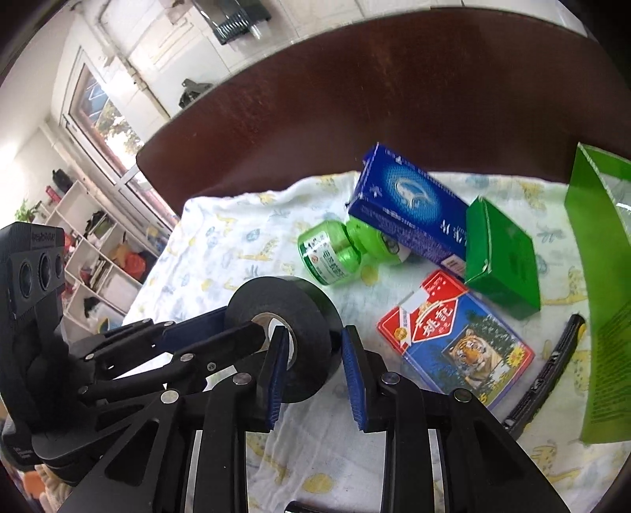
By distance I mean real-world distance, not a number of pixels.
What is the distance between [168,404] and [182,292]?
251 millimetres

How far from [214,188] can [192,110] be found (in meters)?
0.129

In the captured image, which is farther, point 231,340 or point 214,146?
point 214,146

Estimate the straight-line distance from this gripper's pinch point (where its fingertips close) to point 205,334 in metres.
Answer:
0.070

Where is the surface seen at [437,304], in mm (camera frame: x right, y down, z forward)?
(74, 21, 131)

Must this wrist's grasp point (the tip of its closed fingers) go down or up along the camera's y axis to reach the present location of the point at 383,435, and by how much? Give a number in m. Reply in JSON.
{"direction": "down", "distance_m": 0.061}

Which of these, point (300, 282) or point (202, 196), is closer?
point (300, 282)

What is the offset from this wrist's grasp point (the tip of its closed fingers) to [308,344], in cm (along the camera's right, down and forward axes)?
(-0.4, 0.0, -1.3)

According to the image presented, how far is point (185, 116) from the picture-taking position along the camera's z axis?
22.1 centimetres

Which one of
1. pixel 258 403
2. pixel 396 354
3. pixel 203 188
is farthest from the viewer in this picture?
pixel 203 188

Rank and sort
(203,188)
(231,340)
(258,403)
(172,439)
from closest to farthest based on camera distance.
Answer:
1. (172,439)
2. (258,403)
3. (231,340)
4. (203,188)

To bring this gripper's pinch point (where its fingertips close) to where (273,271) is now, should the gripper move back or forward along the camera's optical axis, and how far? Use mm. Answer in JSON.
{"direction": "forward", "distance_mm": 100}

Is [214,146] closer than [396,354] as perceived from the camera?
No

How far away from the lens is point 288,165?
0.245 metres

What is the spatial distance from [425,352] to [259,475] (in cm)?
13.8

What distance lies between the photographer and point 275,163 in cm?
25.0

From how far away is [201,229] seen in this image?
1.167 feet

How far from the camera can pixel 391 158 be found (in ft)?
0.431

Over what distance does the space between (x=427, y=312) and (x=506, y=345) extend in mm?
54

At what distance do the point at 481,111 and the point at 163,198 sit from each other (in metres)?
0.507

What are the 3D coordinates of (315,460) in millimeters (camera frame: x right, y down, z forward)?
(1, 119, 117)

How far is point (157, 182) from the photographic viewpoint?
1.184 ft

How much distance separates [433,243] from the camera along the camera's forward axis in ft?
0.391

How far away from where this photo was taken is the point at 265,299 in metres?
0.126

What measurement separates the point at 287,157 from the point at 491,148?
0.655 feet

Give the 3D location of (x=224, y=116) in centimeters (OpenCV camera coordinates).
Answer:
(-9.6, -16.5, 21.2)

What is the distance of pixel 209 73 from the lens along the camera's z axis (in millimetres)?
579
